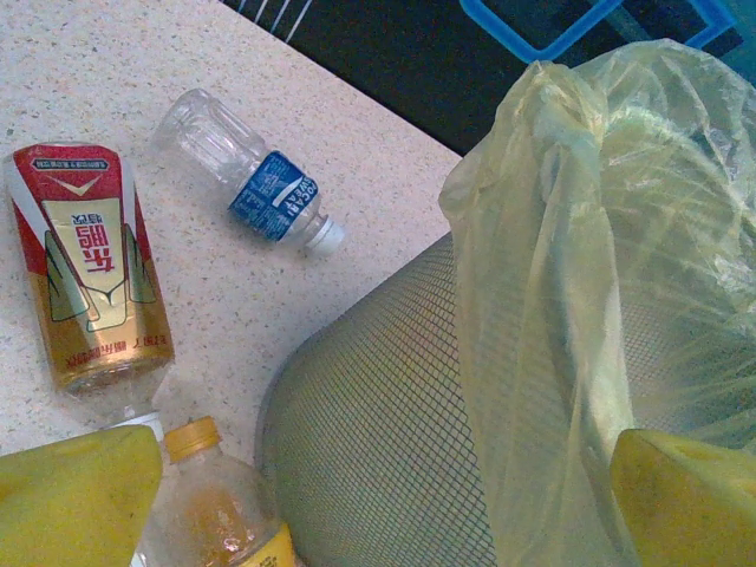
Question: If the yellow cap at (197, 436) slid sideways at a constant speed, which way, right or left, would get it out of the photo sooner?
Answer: left

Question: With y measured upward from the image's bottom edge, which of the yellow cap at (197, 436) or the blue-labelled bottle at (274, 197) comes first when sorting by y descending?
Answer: the blue-labelled bottle

